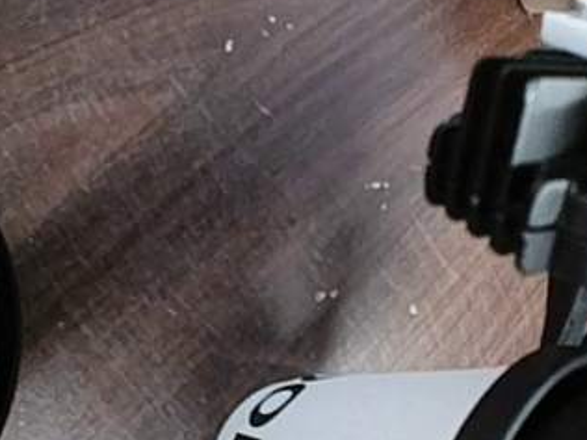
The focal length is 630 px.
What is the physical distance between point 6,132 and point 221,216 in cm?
7.1

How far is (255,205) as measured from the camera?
20.4 centimetres

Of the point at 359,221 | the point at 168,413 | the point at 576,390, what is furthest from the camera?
the point at 359,221

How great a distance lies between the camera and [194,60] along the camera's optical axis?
0.198 metres

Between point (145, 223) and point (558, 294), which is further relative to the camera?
point (145, 223)

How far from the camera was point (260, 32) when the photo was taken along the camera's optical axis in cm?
21.4

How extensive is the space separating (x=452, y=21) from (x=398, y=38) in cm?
4.0

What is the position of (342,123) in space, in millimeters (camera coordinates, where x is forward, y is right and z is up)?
(229, 18, 36)

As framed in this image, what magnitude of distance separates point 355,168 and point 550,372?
0.443 feet

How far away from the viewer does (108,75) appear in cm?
18.1

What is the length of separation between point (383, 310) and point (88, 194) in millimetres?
115

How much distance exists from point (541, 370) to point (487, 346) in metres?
0.159

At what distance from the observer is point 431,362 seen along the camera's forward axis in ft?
0.782

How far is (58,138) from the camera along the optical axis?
0.561ft

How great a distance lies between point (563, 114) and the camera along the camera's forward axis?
7.0cm

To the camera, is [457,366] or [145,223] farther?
[457,366]

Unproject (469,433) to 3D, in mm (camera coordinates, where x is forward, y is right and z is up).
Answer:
(101, 30, -37)

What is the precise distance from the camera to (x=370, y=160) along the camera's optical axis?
9.19 inches

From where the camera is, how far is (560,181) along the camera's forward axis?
0.068 metres

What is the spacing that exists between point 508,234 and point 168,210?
0.426 feet

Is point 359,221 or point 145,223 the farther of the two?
point 359,221

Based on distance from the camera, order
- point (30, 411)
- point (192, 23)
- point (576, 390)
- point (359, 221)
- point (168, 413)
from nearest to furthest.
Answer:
point (576, 390), point (30, 411), point (168, 413), point (192, 23), point (359, 221)

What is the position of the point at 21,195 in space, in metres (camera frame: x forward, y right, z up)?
(0.163, -0.075, 0.008)
